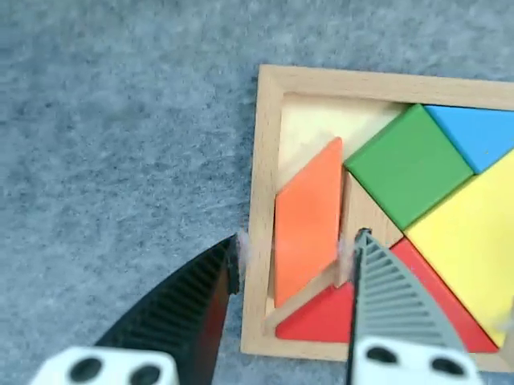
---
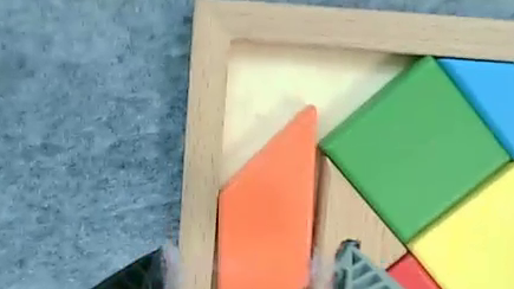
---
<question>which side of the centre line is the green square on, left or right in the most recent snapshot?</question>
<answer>Right</answer>
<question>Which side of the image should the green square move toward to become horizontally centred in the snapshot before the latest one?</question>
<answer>Left</answer>
